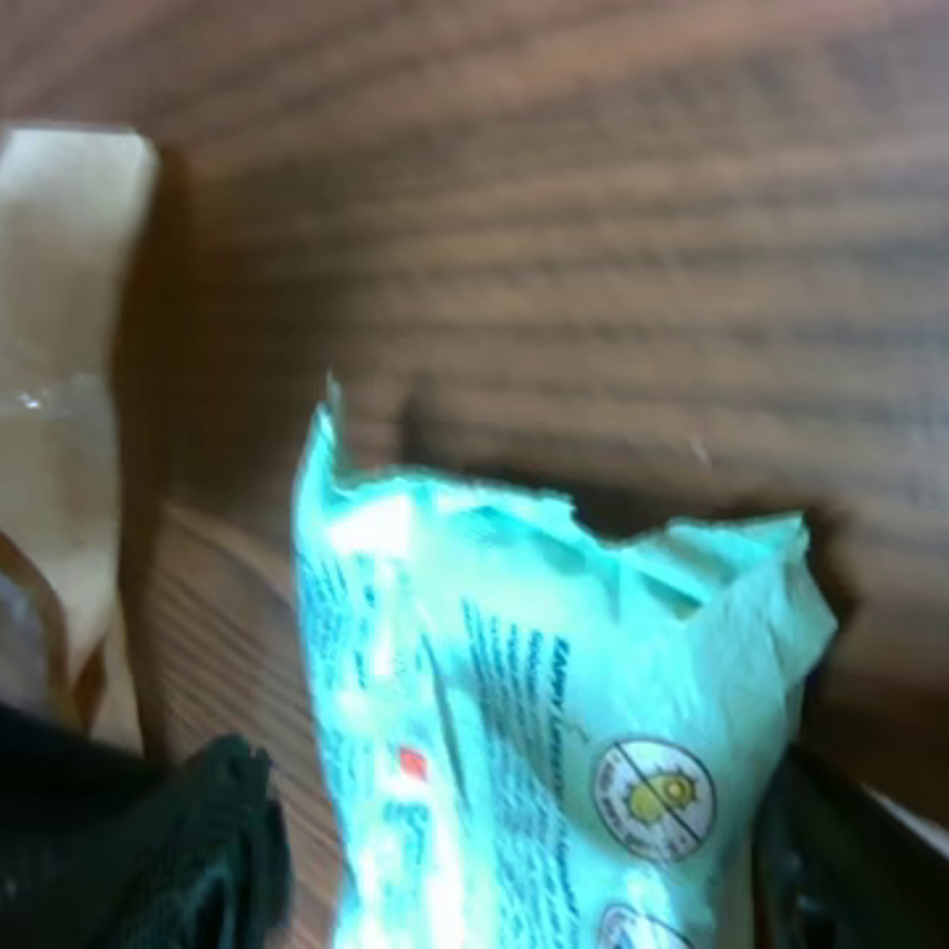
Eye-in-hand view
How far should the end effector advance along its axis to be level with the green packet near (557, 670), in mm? 5 millimetres
